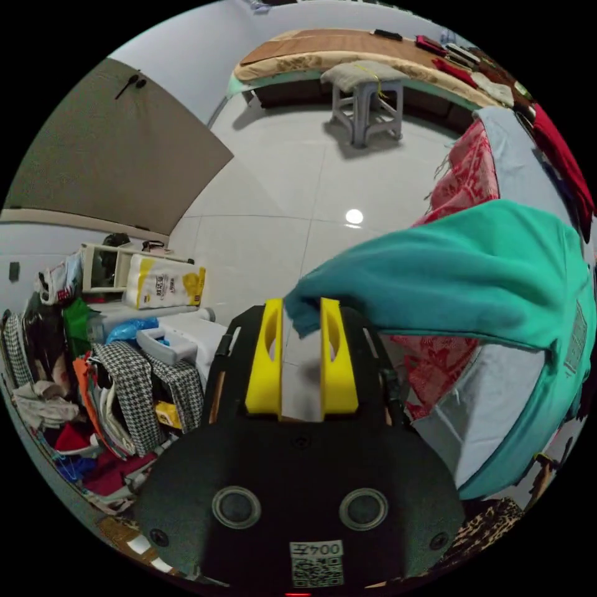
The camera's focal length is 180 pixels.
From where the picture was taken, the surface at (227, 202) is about 1095 mm away.
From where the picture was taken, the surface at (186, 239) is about 1199 mm away.
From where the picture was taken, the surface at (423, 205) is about 813 mm away.
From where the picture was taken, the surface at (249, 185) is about 1048 mm away.
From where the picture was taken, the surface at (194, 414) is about 580 mm away.
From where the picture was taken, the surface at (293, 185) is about 987 mm away.
